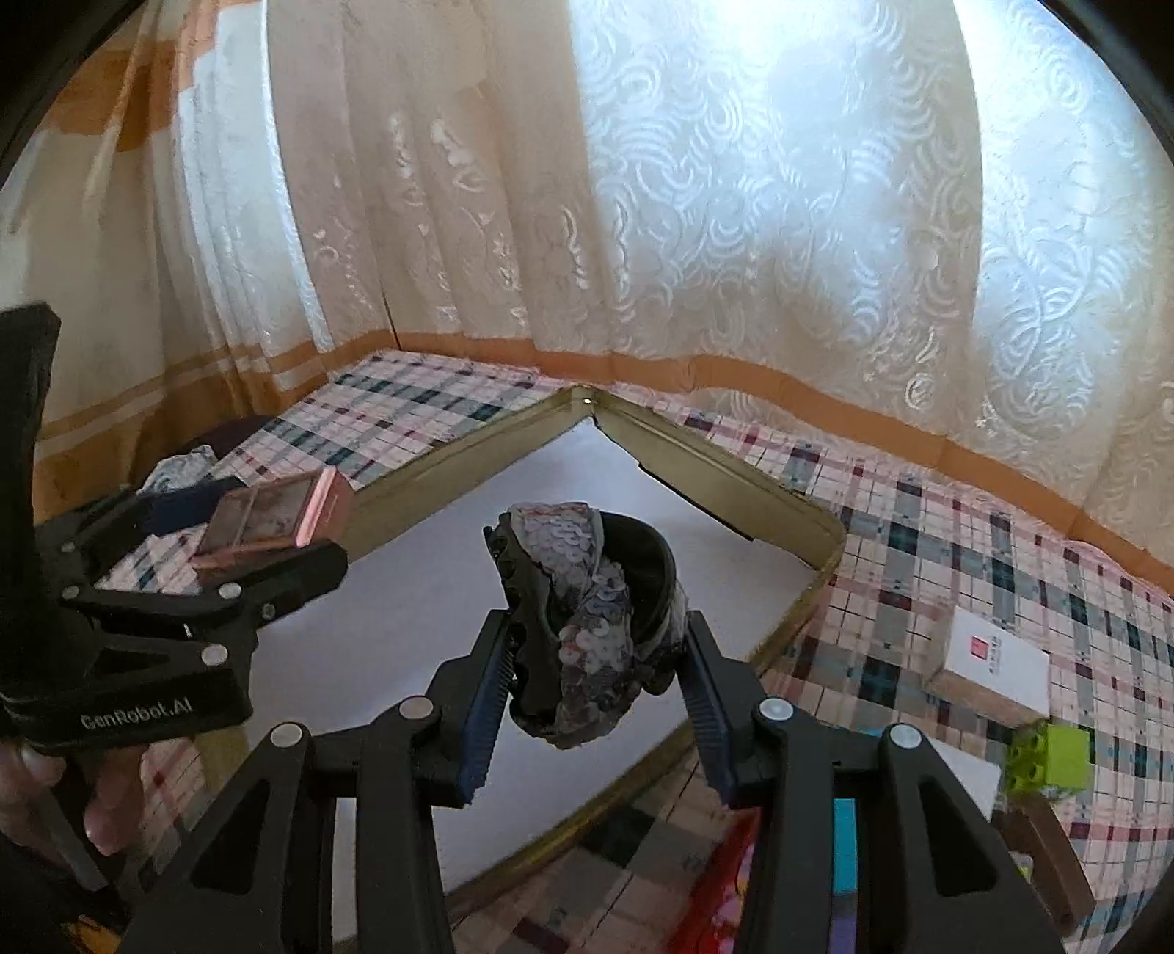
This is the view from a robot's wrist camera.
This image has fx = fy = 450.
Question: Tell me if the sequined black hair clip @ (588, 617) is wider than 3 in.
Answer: no

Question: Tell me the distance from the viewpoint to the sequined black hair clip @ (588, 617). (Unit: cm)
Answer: 9.5 cm from the camera.

